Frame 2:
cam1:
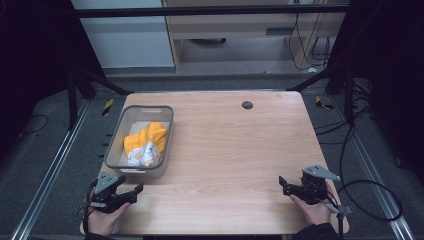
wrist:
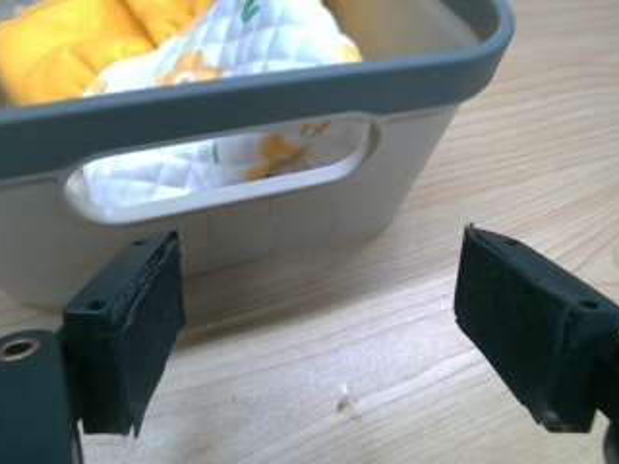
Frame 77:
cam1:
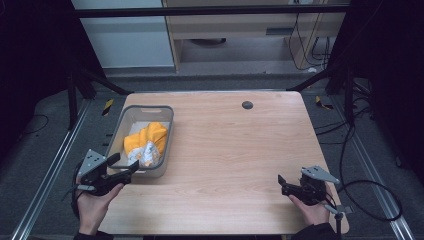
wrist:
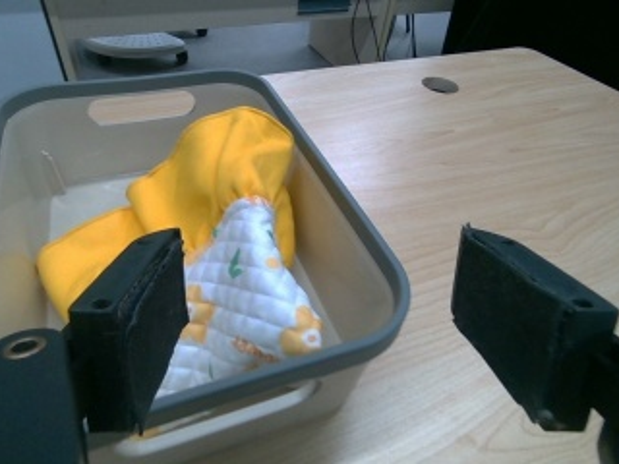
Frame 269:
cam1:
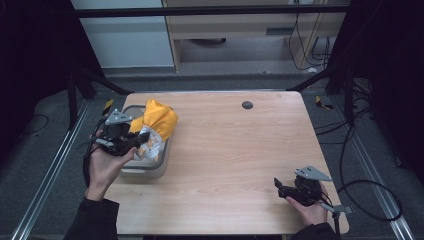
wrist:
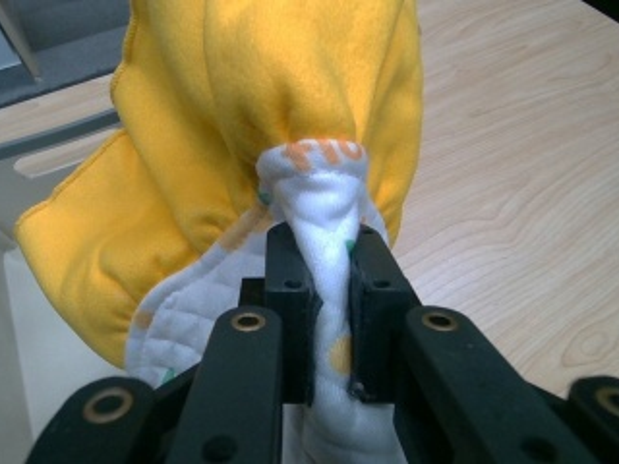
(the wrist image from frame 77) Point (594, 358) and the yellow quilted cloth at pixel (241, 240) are 16.5 centimeters apart.
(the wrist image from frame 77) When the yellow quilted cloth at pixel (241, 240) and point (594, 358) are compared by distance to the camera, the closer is point (594, 358).
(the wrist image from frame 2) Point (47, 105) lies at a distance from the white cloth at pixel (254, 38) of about 8.0 centimeters.
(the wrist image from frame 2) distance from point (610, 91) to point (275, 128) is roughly 28.2 centimeters
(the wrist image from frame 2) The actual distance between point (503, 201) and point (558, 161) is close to 5.2 centimeters.
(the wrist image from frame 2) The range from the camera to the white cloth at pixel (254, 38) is 14.2 centimeters.
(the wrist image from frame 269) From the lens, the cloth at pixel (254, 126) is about 8.6 centimeters away.
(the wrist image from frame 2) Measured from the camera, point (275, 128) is 10.6 centimeters away.
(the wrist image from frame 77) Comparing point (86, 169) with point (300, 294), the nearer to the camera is point (300, 294).
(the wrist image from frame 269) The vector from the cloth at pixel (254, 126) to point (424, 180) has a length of 33.3 centimeters.
